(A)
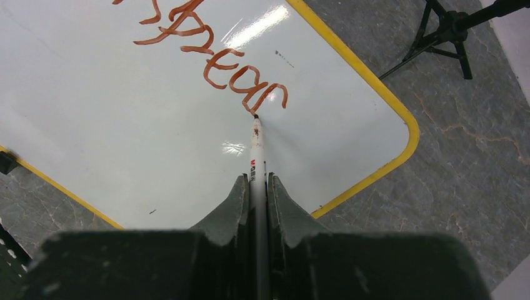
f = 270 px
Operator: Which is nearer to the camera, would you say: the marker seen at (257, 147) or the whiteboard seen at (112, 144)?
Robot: The marker
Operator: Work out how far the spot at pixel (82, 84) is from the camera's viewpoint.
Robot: 20.4 cm
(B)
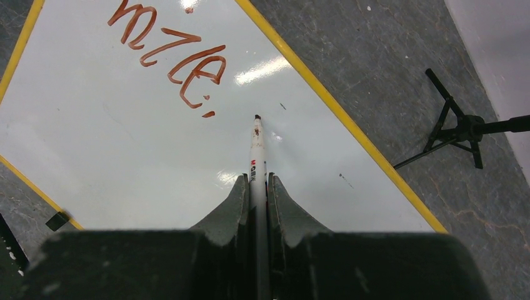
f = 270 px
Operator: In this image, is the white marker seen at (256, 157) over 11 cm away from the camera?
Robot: Yes
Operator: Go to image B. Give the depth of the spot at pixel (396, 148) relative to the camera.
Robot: 41.6 cm
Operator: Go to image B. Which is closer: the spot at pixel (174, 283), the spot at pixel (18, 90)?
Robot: The spot at pixel (174, 283)
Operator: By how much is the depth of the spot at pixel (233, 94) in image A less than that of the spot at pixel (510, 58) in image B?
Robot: 26.1 cm
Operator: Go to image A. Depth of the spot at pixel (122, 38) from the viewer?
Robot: 17.9 cm
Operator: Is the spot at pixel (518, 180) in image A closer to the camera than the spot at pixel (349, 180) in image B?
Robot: No
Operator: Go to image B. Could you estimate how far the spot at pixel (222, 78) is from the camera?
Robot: 18.5 cm
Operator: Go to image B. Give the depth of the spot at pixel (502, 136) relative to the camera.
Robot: 47.4 cm
